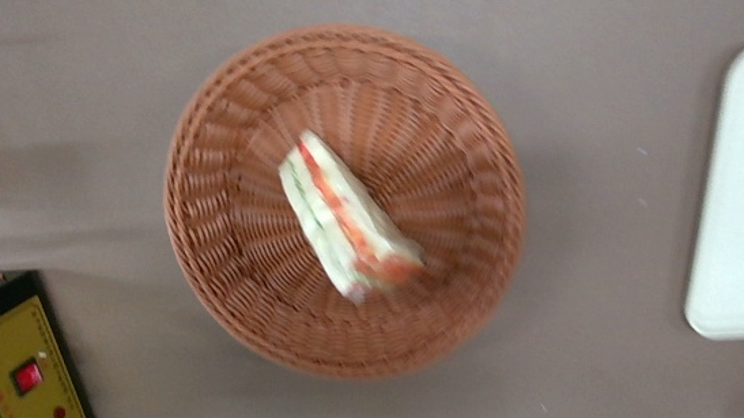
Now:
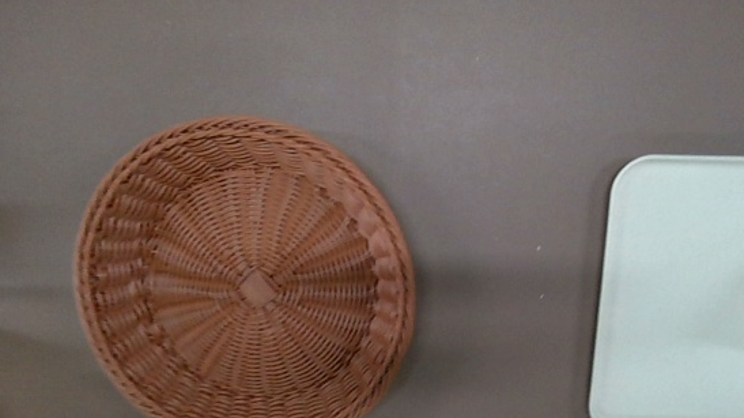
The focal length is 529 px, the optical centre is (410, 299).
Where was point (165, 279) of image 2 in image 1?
[252, 210]
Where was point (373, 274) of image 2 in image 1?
[471, 189]
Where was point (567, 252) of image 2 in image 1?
[673, 152]
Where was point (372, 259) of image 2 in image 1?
[469, 173]
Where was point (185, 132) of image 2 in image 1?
[272, 47]
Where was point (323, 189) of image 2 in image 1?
[415, 101]
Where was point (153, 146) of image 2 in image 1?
[237, 66]
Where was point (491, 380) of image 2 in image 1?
[588, 290]
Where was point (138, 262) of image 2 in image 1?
[222, 194]
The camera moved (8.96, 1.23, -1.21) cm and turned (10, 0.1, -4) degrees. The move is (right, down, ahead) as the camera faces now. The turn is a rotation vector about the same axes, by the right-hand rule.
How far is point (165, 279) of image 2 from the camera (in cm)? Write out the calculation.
In image 1: (252, 210)
Lens distortion: small
Without the rotation = (252, 210) rotated by (-10, -0.1, 4) degrees = (257, 292)
Parallax in x = 257 - 165 = 92 px
Pixels from centre = 257 - 410 = -153 px
Depth = (focal length · move right - pixels from centre · move ahead) / parallax = (529 · 8.96 - (-153) · (-1.21)) / 92 = (4739.84 - 185.13) / 92 = 4554.71 / 92 = 49.5 cm
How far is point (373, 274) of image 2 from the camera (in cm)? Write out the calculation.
In image 1: (471, 189)
Lens distortion: small
Without the rotation = (471, 189) rotated by (-10, -0.1, 4) degrees = (473, 287)
Parallax in x = 473 - 373 = 100 px
Pixels from centre = 473 - 410 = 63 px
Depth = (focal length · move right - pixels from centre · move ahead) / parallax = (529 · 8.96 - 63 · (-1.21)) / 100 = (4739.84 - (-76.23)) / 100 = 4816.07 / 100 = 48.2 cm
